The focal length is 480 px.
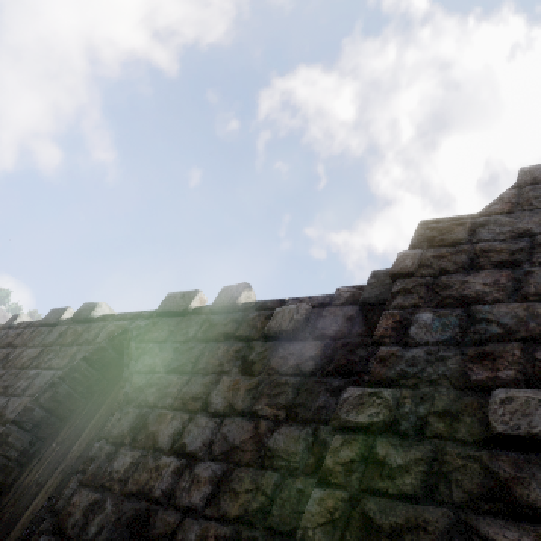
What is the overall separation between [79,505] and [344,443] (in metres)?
2.73

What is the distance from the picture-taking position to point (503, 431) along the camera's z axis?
2.54m

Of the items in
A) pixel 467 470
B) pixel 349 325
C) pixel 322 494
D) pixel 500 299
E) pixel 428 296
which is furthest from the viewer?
pixel 349 325

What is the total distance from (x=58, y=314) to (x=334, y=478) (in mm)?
6325

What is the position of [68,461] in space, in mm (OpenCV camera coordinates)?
(-2218, 2111, 5587)

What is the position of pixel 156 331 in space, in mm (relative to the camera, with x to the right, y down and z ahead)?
(-1378, 740, 6051)

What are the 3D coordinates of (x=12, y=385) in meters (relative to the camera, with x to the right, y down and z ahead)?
(-3.60, 1.61, 7.07)

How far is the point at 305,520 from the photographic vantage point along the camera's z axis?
280cm

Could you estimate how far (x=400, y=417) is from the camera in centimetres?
299

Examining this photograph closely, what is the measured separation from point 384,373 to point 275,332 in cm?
158

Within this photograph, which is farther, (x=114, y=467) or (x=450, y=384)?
(x=114, y=467)

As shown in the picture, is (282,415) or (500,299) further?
(282,415)

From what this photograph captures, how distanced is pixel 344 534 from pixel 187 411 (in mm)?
2337

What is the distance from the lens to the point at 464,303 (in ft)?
11.3

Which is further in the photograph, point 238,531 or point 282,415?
point 282,415

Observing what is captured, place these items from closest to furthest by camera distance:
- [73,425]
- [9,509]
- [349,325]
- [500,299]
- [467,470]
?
[467,470], [500,299], [349,325], [9,509], [73,425]

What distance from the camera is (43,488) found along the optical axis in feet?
18.0

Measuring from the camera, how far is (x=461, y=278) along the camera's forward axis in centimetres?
365

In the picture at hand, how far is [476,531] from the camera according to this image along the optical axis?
7.55 ft

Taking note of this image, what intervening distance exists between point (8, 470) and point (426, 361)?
524 centimetres

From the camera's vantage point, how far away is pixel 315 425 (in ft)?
12.2

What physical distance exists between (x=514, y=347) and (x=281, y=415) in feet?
6.18

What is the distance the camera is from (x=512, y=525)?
2.24 meters
